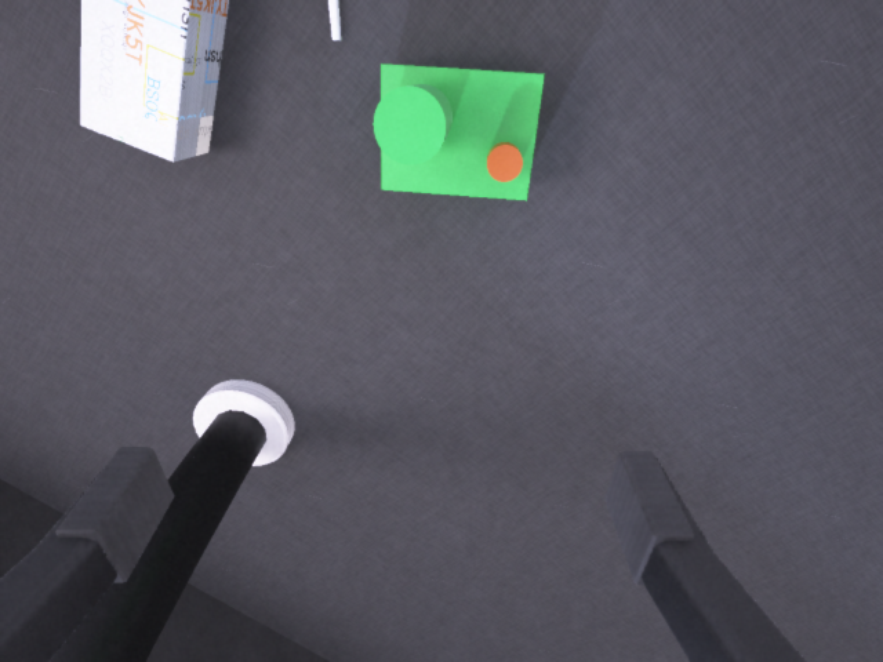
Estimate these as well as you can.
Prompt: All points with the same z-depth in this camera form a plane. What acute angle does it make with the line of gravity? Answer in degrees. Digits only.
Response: 62

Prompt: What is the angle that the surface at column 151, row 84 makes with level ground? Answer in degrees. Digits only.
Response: 0

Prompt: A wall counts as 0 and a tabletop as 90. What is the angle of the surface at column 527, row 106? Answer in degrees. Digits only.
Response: 90

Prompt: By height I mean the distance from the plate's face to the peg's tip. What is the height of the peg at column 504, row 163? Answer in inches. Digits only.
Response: 0.5

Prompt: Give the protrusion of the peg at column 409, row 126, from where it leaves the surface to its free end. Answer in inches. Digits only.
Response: 2.3

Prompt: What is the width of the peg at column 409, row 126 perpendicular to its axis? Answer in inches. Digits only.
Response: 1.4

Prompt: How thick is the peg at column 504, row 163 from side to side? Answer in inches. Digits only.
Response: 0.8

